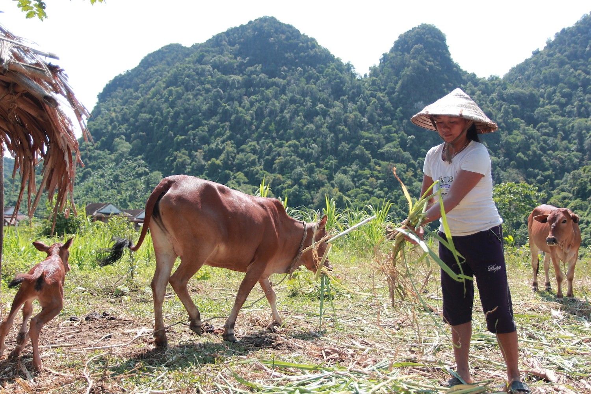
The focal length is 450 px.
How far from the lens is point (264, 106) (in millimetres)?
49469

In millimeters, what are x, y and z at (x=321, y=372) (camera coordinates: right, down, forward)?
(182, 1242, 3191)

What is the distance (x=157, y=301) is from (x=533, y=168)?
3491 centimetres

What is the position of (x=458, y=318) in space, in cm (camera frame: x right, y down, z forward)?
(116, 87, 323)

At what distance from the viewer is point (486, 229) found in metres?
3.06

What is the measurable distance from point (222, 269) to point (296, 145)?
32.1m

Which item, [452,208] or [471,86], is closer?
[452,208]

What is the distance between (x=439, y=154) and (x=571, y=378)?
77.5 inches

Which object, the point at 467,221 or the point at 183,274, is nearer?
the point at 467,221

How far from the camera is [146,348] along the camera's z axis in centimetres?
400

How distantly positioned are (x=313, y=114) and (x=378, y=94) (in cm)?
770

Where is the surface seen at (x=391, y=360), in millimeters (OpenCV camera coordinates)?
(722, 1238, 3416)

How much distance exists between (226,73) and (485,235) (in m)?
60.6

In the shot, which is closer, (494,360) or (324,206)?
(494,360)

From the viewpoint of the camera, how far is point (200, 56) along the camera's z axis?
63.2 meters

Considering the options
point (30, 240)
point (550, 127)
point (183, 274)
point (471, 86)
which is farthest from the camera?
point (471, 86)

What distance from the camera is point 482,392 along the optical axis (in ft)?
9.80

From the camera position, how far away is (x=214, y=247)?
14.5 feet

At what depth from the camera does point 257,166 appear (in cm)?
3659

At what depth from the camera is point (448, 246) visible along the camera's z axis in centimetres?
276

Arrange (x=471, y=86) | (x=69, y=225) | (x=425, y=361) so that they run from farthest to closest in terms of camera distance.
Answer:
(x=471, y=86) > (x=69, y=225) > (x=425, y=361)

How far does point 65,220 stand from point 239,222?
8.81 meters

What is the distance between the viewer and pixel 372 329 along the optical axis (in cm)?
471
